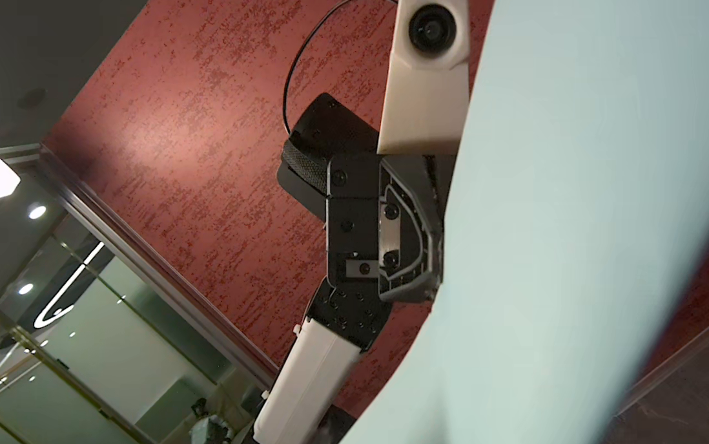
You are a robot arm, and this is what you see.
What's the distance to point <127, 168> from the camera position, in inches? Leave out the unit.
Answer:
29.6
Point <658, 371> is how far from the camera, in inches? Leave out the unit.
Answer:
27.0
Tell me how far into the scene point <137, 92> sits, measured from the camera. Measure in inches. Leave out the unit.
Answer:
28.2
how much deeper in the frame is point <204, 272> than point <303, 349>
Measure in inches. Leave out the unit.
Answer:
15.4
